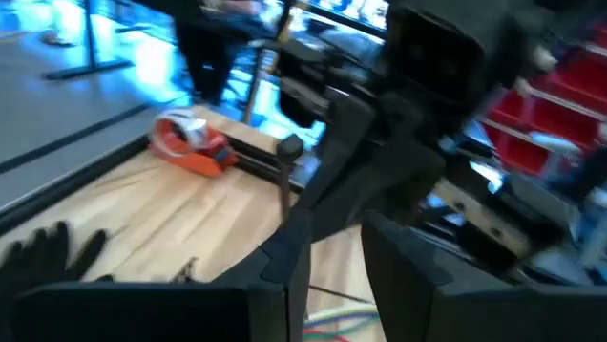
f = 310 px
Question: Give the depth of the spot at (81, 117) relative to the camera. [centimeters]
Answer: 223.2 centimeters

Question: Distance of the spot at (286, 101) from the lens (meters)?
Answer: 0.224 meters

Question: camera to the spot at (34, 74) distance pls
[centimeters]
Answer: 251.8 centimeters

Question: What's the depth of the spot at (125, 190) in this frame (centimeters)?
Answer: 52.4 centimeters

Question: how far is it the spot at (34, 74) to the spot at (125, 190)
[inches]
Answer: 112.7 inches

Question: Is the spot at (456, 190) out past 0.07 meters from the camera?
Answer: Yes

